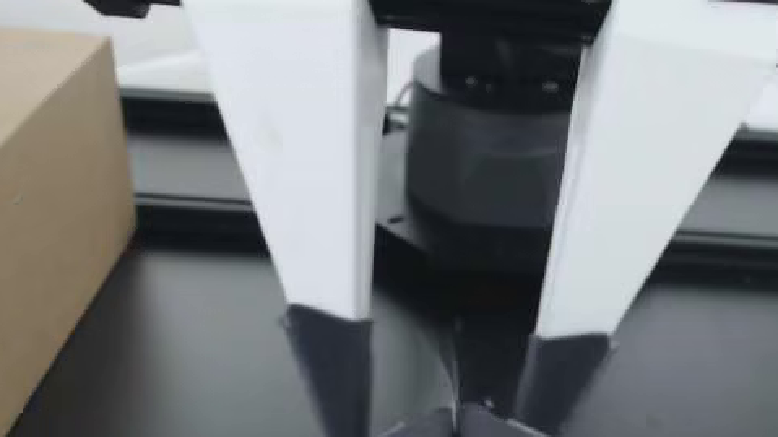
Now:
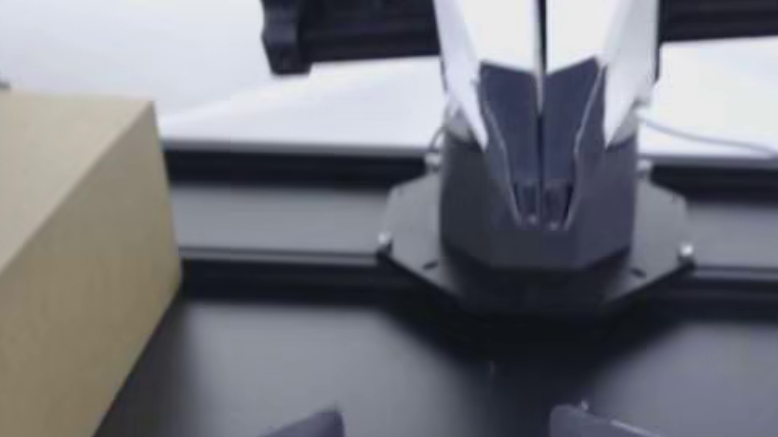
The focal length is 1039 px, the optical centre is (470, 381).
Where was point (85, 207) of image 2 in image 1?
[38, 140]
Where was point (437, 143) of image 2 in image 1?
[404, 100]
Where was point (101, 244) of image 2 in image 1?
[54, 182]
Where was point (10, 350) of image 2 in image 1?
out of view
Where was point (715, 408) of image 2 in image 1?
[682, 370]
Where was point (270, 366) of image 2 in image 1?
[228, 317]
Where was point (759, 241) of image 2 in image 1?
[725, 209]
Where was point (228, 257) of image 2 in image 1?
[185, 206]
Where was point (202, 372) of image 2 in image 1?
[157, 321]
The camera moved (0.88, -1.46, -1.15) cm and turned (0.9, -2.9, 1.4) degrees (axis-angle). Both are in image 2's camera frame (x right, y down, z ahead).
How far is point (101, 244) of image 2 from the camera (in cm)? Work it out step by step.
Same point in image 1: (54, 182)
Lens distortion: small
Without the rotation = (54, 182) rotated by (-0.9, 2.9, -1.4) degrees = (111, 212)
Disparity in y = 212 - 244 = -32 px
Pixels from centre = 212 - 381 = -169 px
Depth = (focal length × move down - pixels from centre × move ahead) / disparity = (1039 × (-1.46) - (-169) × (-1.15)) / (-32) = (-1516.94 - 194.35) / (-32) = -1711.29 / (-32) = 53.5 cm
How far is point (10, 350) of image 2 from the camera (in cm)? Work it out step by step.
Same point in image 1: out of view, so can't triangulate
Estimated depth ≈ 44.0 cm
